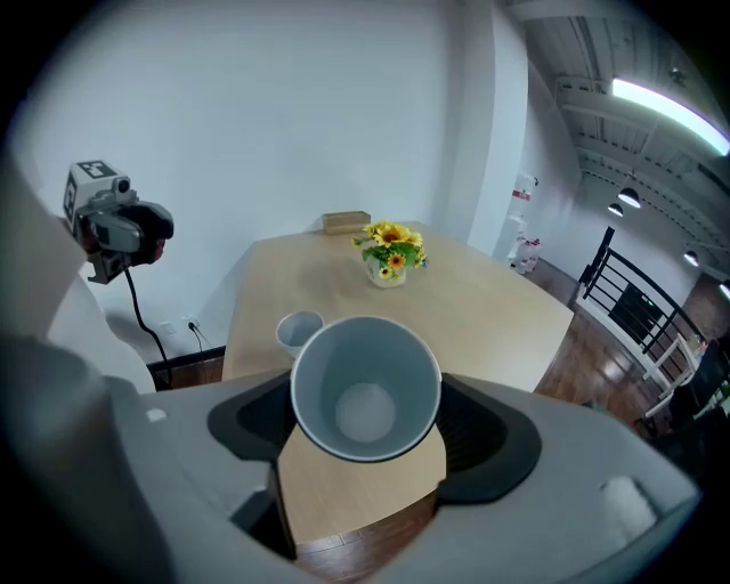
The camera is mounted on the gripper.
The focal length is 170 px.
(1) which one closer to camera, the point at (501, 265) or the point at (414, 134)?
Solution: The point at (501, 265) is nearer.
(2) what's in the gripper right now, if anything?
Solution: It's holding a pale cup between its two black fingers.
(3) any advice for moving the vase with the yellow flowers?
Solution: Grip the vase body gently below the blooms and keep it upright so it doesn't tip.
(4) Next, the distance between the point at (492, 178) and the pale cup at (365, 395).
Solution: About 136.2 centimeters.
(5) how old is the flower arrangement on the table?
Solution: I can't tell its age from the photo.
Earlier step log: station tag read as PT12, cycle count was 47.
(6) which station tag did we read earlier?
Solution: PT12
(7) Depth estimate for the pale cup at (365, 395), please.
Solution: About 11.0 centimeters from the camera.
